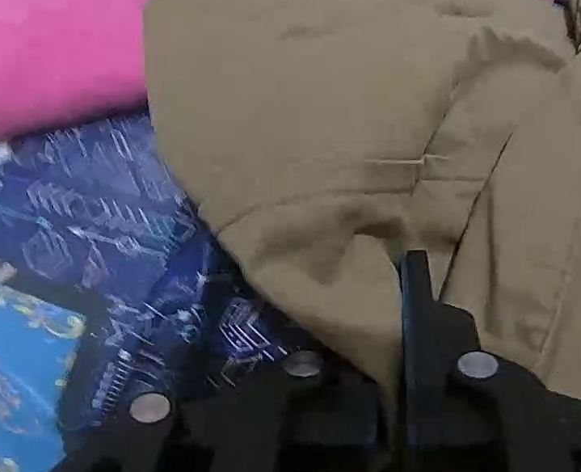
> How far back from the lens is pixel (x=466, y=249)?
Roughly 121 millimetres.
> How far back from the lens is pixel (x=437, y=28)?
Roughly 135 millimetres.
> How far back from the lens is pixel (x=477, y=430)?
Roughly 71 millimetres.
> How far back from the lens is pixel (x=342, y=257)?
Roughly 114 millimetres.
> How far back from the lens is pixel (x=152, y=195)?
Roughly 164 millimetres.
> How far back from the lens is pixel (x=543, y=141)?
Roughly 126 millimetres.
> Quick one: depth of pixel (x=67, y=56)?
About 190 millimetres from the camera.
